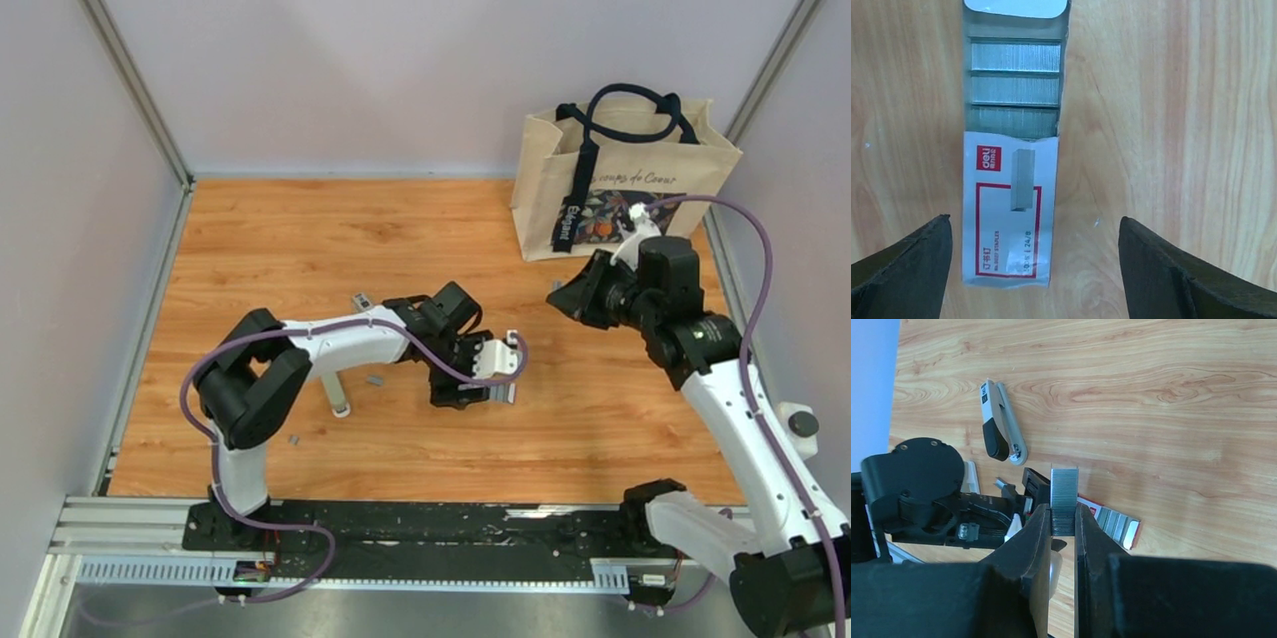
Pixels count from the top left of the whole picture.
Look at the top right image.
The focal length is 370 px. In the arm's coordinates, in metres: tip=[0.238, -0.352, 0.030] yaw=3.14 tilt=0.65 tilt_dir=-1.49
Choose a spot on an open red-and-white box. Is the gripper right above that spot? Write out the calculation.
Open red-and-white box: at (1009, 221)
Going straight down, the gripper lands at: (1035, 220)
Gap right in the picture: about -0.011 m
Gap up in the picture: about -0.001 m
Picture right, in the arm's axes = (cos(yaw), sin(yaw)) = (cos(3.14), sin(3.14)) = (-1.000, 0.002)
Picture up, in the arm's axes = (-sin(yaw), cos(yaw)) = (-0.002, -1.000)
Move = gap right * picture right + gap up * picture up = -0.011 * (-1.000, 0.002) + (-0.001) * (-0.002, -1.000) = (0.011, 0.001) m
Goal = tip + move = (0.238, -0.352) + (0.011, 0.001) = (0.249, -0.351) m
Distance to move = sqrt(0.011^2 + 0.001^2) = 0.011 m
Lined up (within 0.02 m)? 0.011 < 0.02, so yes
